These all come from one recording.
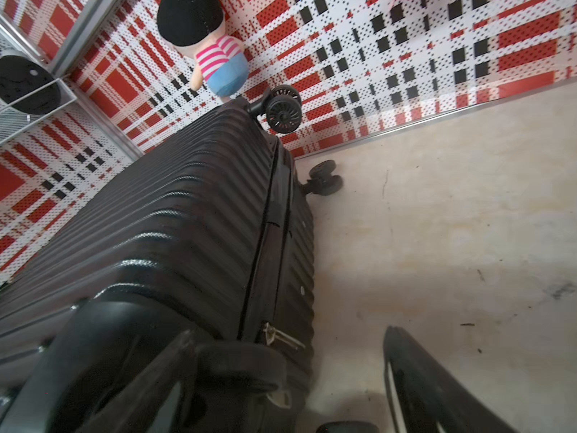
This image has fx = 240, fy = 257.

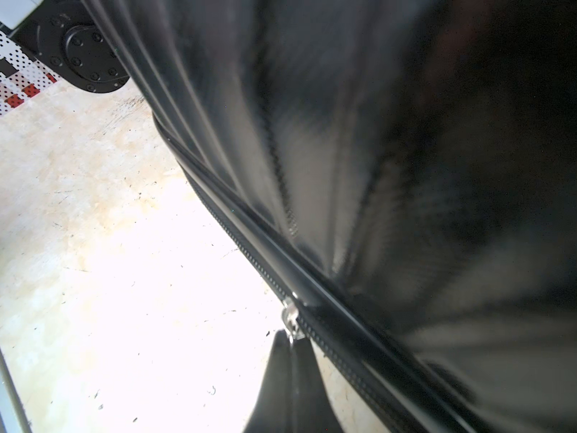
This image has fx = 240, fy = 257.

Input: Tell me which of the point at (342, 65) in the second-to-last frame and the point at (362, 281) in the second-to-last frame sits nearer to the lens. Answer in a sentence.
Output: Of the two, the point at (342, 65) in the second-to-last frame and the point at (362, 281) in the second-to-last frame, the one nearest the camera is the point at (362, 281) in the second-to-last frame.
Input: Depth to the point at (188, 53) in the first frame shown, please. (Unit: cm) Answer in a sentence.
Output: The camera sees the point at (188, 53) in the first frame shown at a depth of 44.1 cm.
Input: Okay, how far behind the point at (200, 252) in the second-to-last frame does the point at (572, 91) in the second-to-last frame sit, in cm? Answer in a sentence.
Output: The point at (572, 91) in the second-to-last frame sits deeper in the scene than the point at (200, 252) in the second-to-last frame, by 18.4 cm.
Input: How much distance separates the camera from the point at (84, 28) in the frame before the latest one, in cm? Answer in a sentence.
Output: The estimated depth of the point at (84, 28) in the frame before the latest one from the camera is 53.6 cm.
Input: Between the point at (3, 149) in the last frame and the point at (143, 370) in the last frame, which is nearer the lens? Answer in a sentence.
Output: Of the point at (143, 370) in the last frame and the point at (3, 149) in the last frame, the lower depth value goes to the point at (143, 370) in the last frame.
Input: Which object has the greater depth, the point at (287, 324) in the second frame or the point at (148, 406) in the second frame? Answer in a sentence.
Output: Depth comparison of the point at (287, 324) in the second frame and the point at (148, 406) in the second frame: the farther is the point at (148, 406) in the second frame.
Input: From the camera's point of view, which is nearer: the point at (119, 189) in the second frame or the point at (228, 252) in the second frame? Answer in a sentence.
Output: When the point at (119, 189) in the second frame and the point at (228, 252) in the second frame are compared by distance to the camera, the closer is the point at (228, 252) in the second frame.
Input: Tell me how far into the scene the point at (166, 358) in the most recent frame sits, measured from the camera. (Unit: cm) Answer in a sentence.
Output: From the lens, the point at (166, 358) in the most recent frame is about 19.7 cm away.
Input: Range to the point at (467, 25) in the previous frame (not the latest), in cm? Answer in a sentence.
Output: The distance from the camera to the point at (467, 25) in the previous frame (not the latest) is 37.7 cm.
